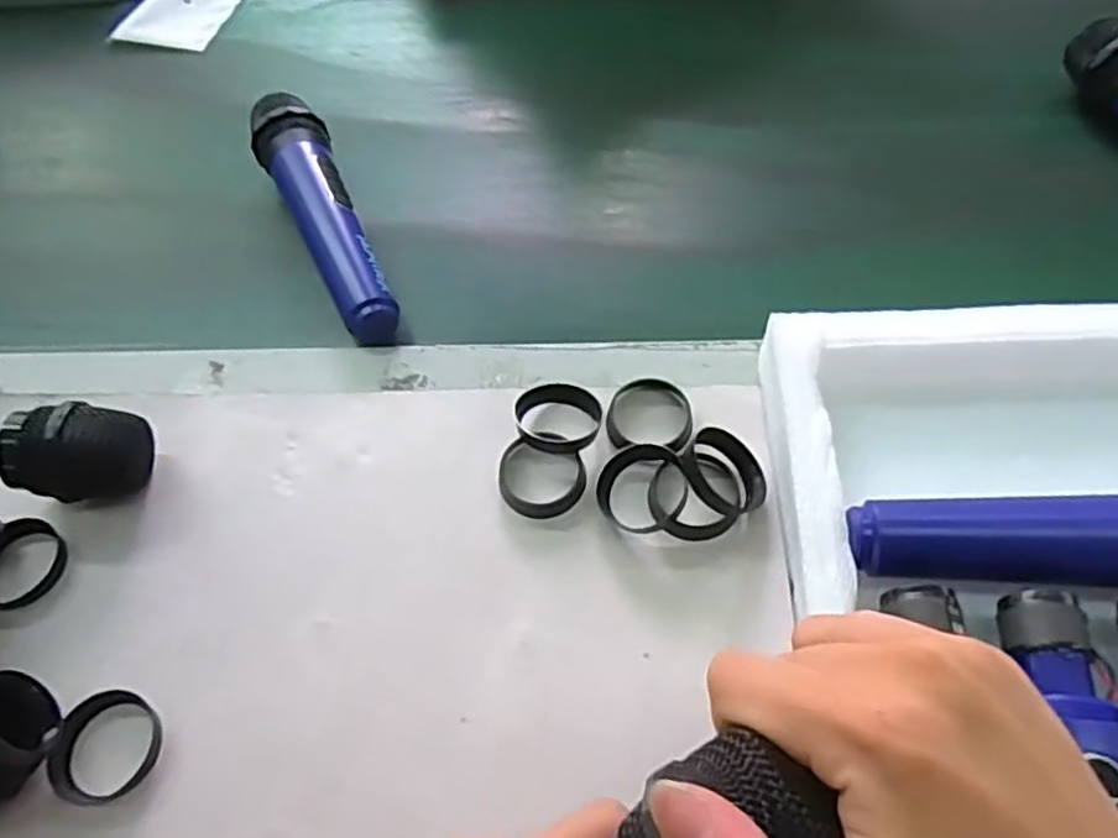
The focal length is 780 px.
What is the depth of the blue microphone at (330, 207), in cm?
47.7
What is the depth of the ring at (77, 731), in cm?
33.1
